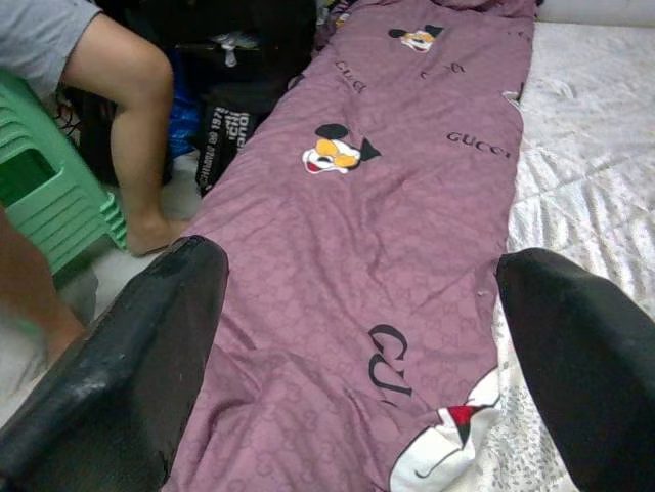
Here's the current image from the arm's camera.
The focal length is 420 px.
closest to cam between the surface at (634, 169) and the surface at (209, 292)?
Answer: the surface at (209, 292)
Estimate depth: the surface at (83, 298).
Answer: roughly 1.008 metres
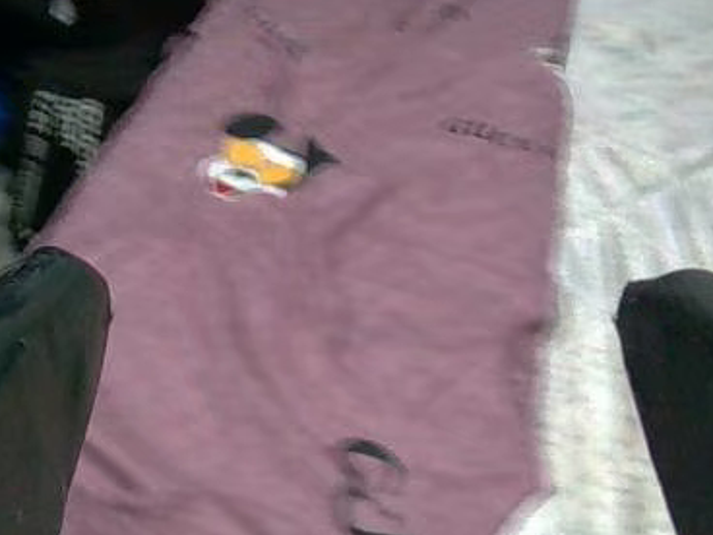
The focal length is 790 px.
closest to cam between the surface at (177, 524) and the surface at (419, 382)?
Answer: the surface at (177, 524)
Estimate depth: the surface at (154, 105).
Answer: roughly 0.806 metres
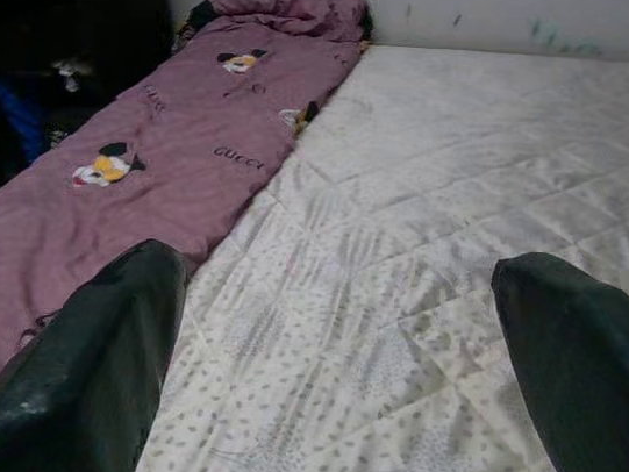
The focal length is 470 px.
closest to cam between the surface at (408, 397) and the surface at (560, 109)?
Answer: the surface at (408, 397)
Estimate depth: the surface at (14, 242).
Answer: roughly 0.635 metres
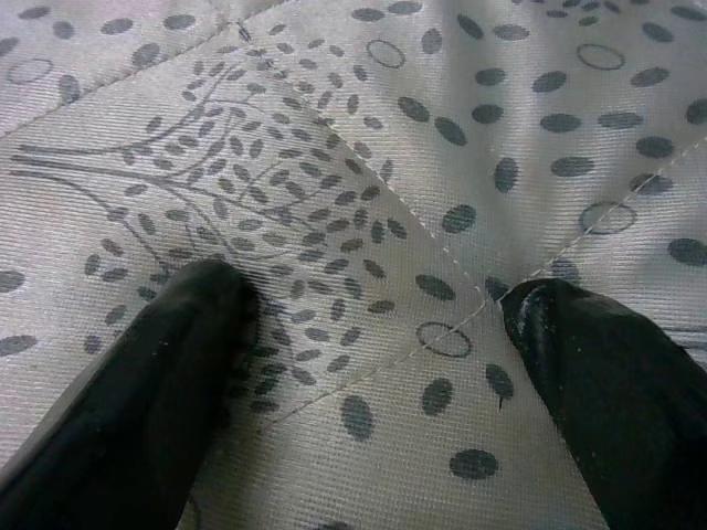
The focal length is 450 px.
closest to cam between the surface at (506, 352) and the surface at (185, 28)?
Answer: the surface at (506, 352)
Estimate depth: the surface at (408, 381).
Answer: roughly 0.087 metres
